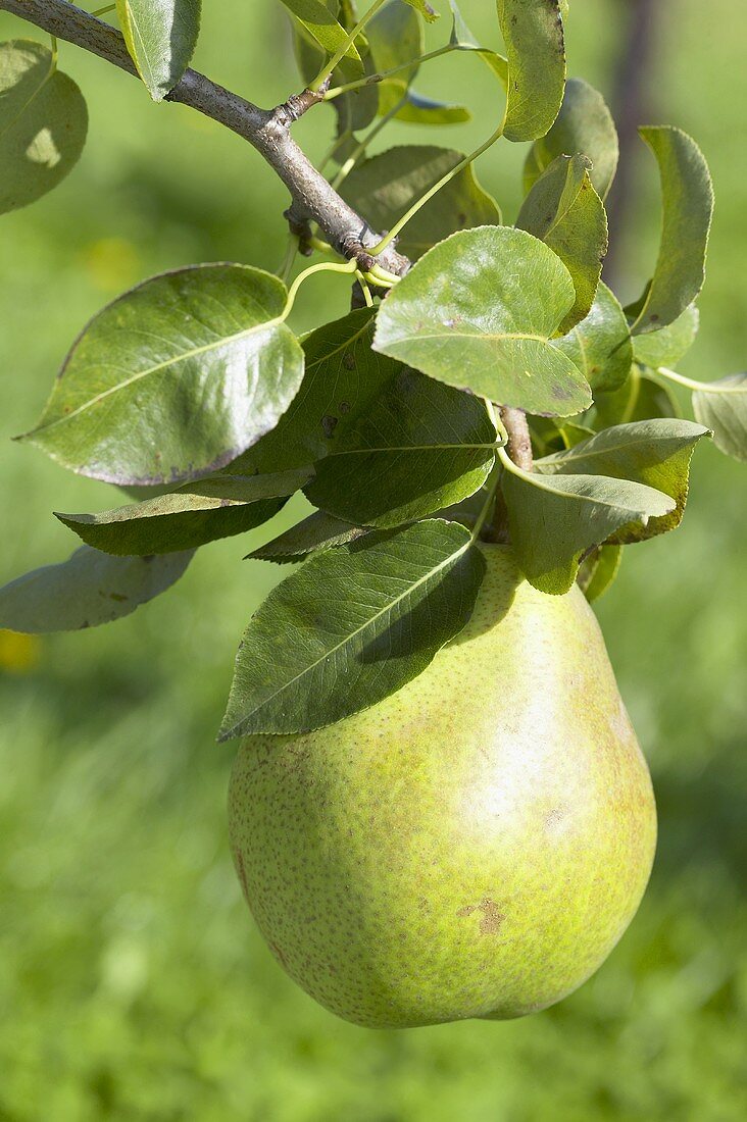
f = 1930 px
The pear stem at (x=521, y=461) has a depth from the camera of 40.9 centimetres.
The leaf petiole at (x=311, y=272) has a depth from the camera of 37.9 centimetres.
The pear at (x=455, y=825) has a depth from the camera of 40.1 centimetres.
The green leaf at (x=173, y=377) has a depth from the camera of 34.8 centimetres.
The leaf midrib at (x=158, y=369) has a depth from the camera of 34.7 centimetres.
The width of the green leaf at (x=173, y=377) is 3.5 centimetres.
